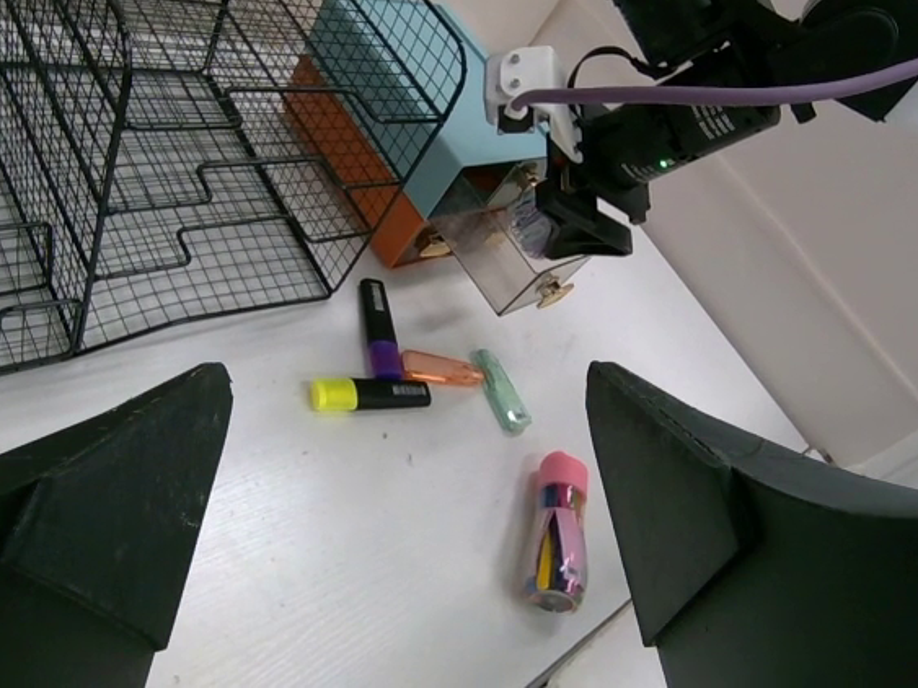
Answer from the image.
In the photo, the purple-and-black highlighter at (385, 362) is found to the left of the gripper.
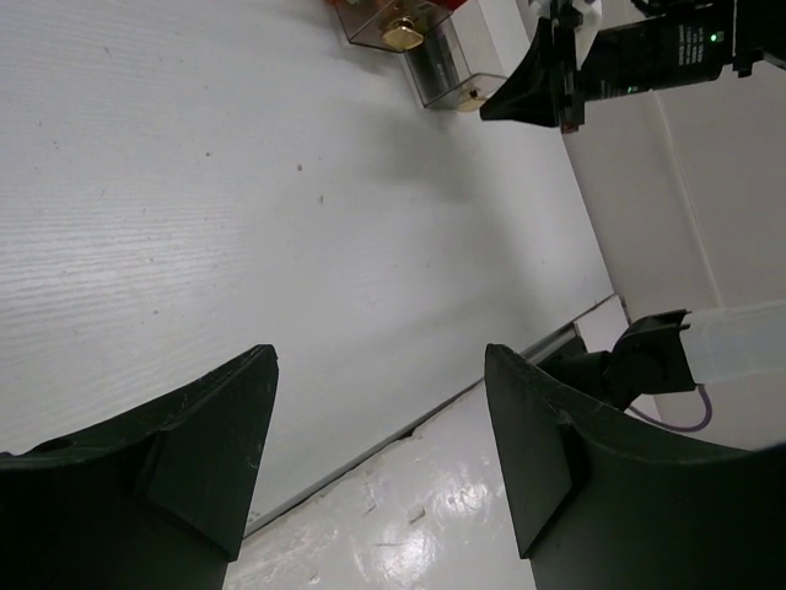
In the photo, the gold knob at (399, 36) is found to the right of the gripper.
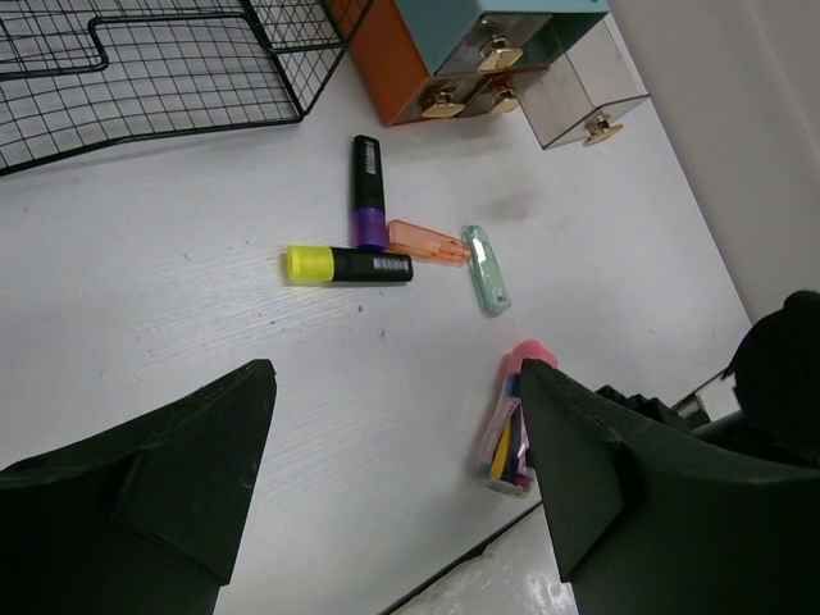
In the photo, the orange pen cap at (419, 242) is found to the right of the gripper.
